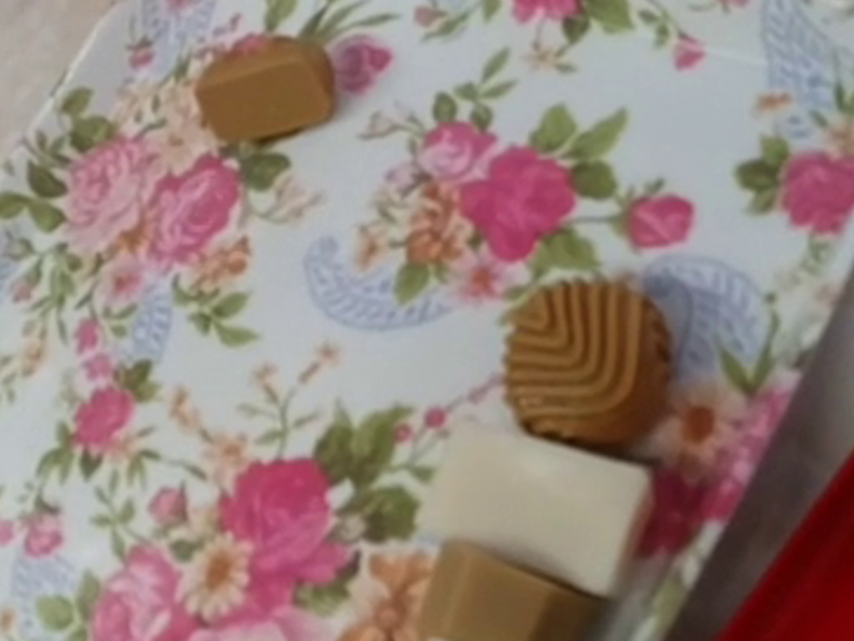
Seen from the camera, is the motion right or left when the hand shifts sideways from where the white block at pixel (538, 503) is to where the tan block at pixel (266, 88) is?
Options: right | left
left
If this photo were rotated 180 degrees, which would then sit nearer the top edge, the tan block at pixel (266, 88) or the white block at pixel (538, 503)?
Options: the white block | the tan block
the white block
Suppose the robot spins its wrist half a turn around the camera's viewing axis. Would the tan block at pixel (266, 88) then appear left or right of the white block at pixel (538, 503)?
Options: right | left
right
